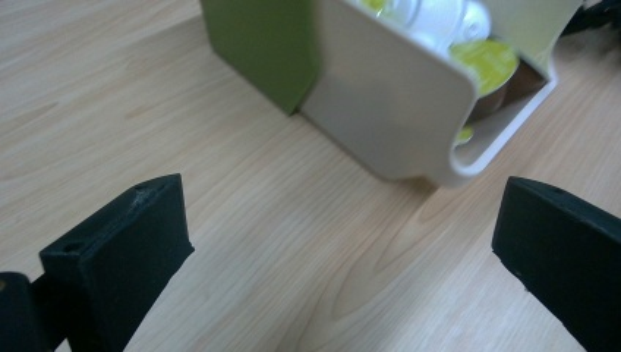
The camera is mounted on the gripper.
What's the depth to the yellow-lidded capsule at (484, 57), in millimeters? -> 183 mm.
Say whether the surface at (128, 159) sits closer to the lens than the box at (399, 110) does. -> Nope.
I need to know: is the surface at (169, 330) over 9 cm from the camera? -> Yep.
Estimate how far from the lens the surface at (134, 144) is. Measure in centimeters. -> 24.6 cm.
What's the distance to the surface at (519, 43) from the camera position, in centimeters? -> 22.6 cm.
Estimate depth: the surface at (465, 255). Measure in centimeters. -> 20.9 cm.
